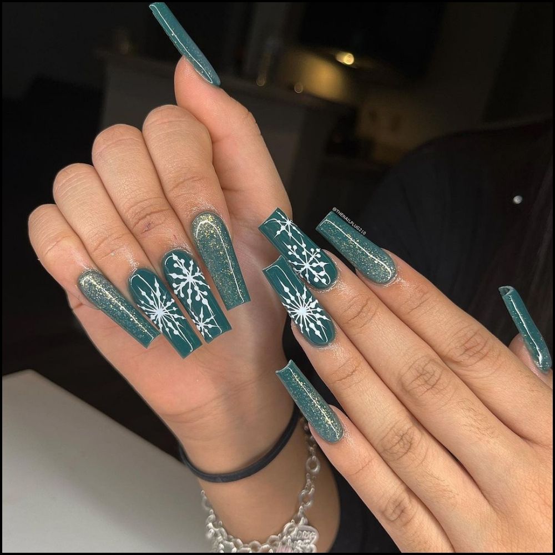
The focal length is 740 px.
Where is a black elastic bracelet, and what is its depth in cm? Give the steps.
Position in the image: (250, 467)
Edges: (197, 477), (293, 431)
Size in pixels = sqrt((293 - 197)**2 + (477 - 431)**2) = 106 px
True size ~ 5.2 cm
Depth = focal length * true size / size in pixels = 740 * 5.2 / 106 = 36.3 cm
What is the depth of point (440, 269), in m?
0.442
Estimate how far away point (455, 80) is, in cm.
44.2
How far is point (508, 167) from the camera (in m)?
0.446
